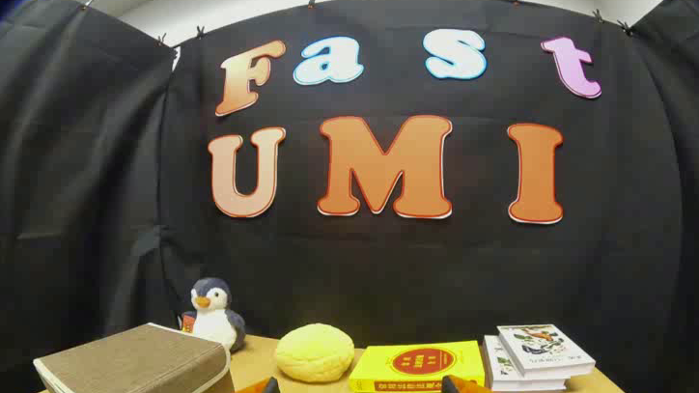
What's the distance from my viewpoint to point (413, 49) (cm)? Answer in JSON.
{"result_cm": 84.5}
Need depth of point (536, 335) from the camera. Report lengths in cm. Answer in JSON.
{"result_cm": 54.7}
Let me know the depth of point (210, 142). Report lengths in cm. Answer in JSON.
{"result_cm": 104.3}
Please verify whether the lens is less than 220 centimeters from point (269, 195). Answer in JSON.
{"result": true}
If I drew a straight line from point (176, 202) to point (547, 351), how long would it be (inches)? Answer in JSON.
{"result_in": 49.4}
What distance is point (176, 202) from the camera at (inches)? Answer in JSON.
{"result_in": 42.3}
